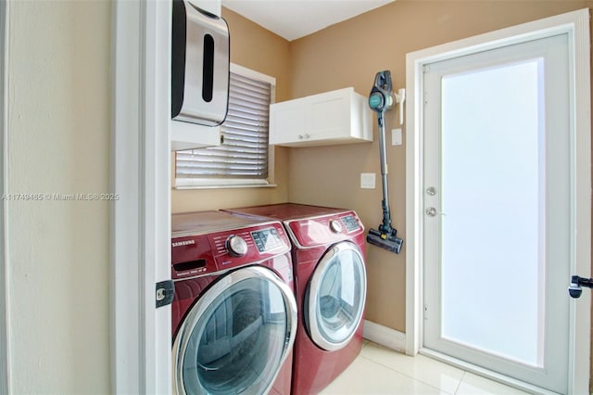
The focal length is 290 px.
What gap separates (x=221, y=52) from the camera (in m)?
1.11

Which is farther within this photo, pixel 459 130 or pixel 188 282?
pixel 459 130

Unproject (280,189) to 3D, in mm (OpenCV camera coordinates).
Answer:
(-150, -73, 2703)

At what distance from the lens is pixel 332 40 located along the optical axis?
2.48m

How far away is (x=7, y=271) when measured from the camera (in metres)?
0.47

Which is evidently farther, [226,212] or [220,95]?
[226,212]

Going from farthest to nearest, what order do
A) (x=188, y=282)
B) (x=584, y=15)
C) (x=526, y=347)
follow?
(x=526, y=347)
(x=584, y=15)
(x=188, y=282)

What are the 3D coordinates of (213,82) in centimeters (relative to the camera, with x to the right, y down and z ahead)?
(-31, -43, 109)

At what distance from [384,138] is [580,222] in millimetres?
1159

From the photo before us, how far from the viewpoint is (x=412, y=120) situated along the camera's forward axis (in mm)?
2039

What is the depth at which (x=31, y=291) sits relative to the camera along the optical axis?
49cm

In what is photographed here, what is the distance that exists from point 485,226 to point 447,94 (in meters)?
0.93

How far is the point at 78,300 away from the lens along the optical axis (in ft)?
1.80

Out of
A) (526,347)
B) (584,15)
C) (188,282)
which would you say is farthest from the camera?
(526,347)

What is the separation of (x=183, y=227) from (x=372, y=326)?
168 cm

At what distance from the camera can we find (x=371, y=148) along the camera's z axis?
7.42ft

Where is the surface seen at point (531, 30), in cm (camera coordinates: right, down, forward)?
(131, -93, 163)

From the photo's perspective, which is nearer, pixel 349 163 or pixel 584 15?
pixel 584 15

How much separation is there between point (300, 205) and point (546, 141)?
170 cm

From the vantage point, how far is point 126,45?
59cm

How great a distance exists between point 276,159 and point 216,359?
1751 millimetres

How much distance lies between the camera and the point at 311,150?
2.61 meters

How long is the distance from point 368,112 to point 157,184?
186cm
